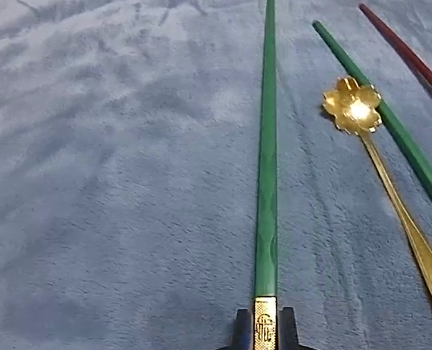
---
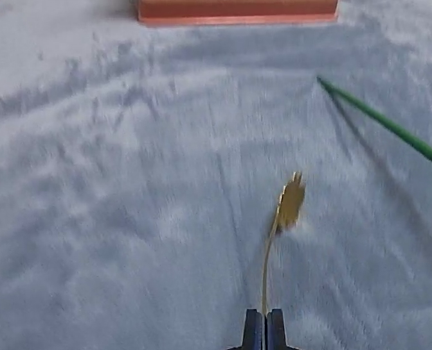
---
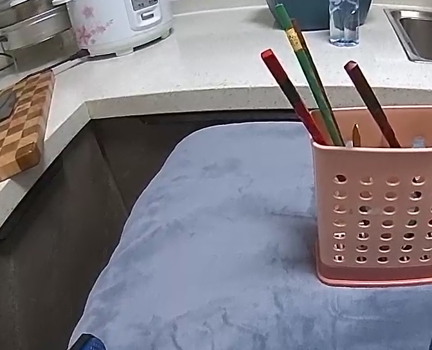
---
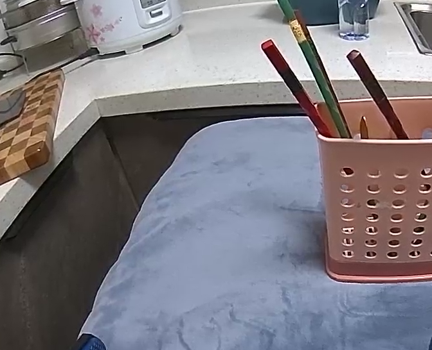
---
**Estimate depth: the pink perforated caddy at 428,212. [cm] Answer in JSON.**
{"value_cm": 26.2}

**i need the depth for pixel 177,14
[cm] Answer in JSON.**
{"value_cm": 88.6}

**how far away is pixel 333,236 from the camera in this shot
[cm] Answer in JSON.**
{"value_cm": 30.5}

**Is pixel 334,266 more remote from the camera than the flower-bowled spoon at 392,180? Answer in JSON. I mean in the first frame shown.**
{"value": false}

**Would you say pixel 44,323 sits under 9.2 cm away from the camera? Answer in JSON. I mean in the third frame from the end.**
{"value": false}

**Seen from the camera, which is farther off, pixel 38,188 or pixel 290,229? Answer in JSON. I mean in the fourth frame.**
{"value": "pixel 38,188"}

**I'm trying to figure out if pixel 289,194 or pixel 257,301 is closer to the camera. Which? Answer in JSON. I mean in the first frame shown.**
{"value": "pixel 257,301"}

